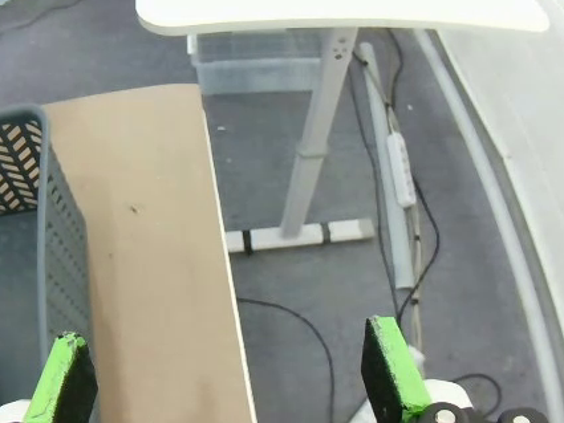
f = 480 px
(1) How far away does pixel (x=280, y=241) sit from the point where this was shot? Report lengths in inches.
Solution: 45.8 inches.
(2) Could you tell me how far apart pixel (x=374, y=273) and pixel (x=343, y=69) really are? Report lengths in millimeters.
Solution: 591 millimeters.
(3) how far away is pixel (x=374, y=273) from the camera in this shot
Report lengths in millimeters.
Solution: 1174 millimeters.
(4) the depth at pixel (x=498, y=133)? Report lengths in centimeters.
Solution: 127.8 centimeters.
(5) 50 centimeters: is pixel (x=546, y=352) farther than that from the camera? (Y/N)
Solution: Y.
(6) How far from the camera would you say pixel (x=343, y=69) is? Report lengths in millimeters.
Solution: 738 millimeters.
